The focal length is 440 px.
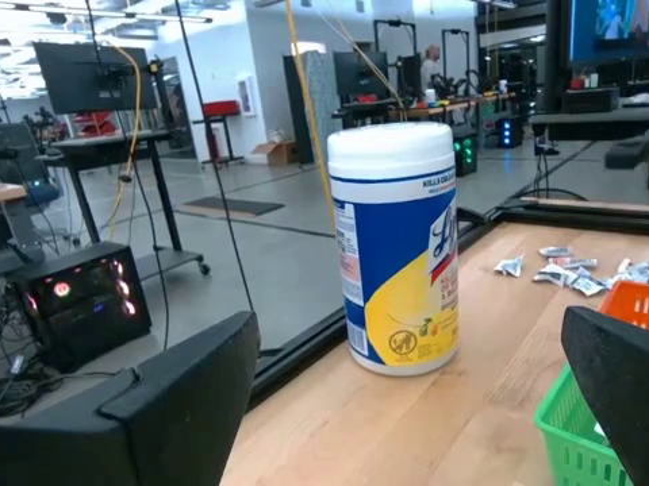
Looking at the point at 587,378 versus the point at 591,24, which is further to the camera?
the point at 591,24

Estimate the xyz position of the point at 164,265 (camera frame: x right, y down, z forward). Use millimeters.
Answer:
(-946, 134, 2707)

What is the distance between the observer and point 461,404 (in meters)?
0.333

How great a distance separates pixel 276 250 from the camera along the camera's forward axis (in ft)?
10.030

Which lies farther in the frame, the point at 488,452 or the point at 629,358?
the point at 488,452

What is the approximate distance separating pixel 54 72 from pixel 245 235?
1.628 meters

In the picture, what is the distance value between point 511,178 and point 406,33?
88.22 inches

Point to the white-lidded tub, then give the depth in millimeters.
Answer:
(395,246), 326 millimeters

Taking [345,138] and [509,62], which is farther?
[509,62]

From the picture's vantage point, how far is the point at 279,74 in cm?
554.9

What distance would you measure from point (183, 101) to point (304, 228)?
2.659 m

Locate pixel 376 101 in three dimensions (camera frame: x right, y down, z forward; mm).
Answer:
(520, -1392, 4298)

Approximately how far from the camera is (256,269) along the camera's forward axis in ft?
9.090

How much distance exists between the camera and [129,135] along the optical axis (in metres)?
2.467

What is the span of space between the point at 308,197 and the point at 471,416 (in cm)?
402.8

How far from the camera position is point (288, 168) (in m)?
5.593

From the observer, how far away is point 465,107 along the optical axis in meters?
4.341

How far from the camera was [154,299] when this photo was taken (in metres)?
2.567
